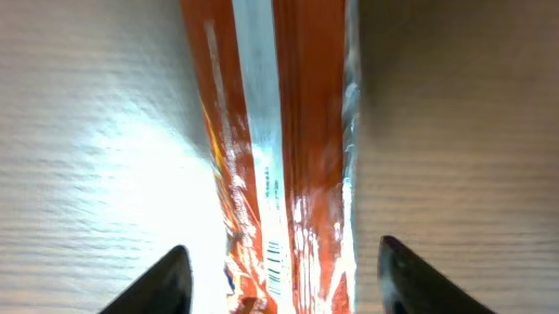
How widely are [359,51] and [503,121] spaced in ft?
0.208

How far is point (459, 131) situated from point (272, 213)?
0.262 ft

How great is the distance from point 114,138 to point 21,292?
0.077 m

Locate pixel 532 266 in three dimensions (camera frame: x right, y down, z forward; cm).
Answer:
(11.7, 5.1, 16.4)

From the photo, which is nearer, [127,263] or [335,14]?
[335,14]

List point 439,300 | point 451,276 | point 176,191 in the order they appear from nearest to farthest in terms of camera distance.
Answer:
point 439,300
point 176,191
point 451,276

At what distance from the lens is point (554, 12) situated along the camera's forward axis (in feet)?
0.376

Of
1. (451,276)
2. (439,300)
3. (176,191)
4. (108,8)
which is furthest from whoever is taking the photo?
(451,276)

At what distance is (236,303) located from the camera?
0.115 meters

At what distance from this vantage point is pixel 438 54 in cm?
11.6

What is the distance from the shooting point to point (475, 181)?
140 mm

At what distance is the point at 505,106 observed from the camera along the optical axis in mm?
127

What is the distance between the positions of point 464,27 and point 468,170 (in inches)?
2.16

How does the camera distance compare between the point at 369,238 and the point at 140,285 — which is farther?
the point at 369,238

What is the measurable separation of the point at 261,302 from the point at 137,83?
78 mm

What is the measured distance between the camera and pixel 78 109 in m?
0.109

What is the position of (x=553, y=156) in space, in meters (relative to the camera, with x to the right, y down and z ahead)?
(0.109, 0.000, 0.139)

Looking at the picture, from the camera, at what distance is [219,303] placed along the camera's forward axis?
150 millimetres

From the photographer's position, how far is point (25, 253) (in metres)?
0.129

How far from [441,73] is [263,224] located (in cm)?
7.9

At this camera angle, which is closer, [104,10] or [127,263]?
[104,10]

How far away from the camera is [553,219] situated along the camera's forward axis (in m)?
0.153

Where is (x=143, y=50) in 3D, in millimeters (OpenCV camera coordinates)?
(-41, -32, 104)
